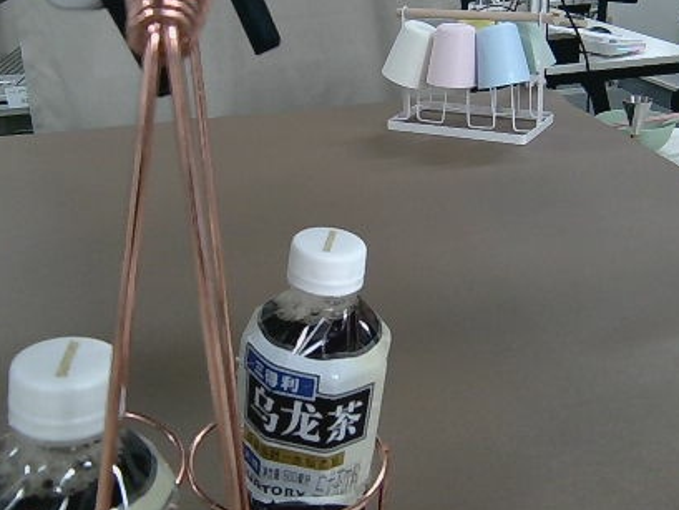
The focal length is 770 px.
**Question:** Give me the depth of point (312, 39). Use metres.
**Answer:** 1.865 m

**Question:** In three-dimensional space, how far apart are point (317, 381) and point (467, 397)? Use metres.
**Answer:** 0.285 m

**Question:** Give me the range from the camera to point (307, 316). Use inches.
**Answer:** 11.9 in

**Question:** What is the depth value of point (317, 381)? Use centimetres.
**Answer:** 29.8 cm

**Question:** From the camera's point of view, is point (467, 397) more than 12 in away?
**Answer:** yes

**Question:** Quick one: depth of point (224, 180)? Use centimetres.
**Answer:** 102.2 cm

